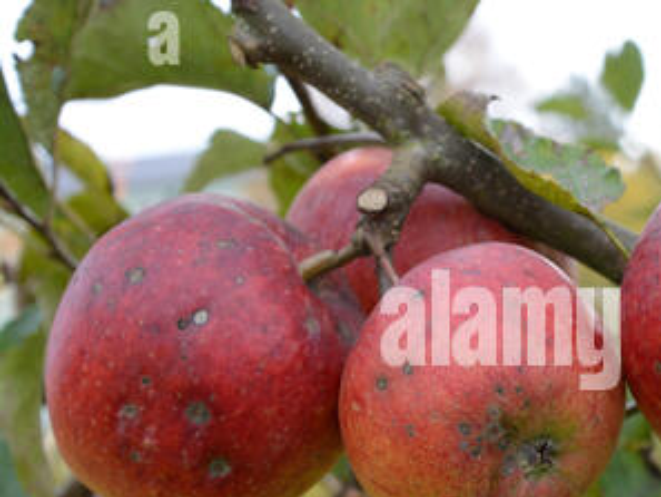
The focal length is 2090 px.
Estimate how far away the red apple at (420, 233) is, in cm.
47.1
